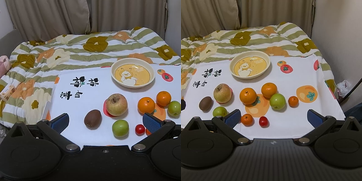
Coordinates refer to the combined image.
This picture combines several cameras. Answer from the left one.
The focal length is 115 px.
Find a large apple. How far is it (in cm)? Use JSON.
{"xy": [116, 104], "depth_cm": 34.6}
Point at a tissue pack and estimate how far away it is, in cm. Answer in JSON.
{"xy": [7, 92], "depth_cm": 66.6}
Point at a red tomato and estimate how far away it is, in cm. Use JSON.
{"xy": [140, 129], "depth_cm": 31.8}
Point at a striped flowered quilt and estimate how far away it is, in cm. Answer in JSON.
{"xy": [76, 49], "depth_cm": 107.5}
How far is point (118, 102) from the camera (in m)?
0.35
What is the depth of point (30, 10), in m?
1.01
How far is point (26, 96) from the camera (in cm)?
71.9
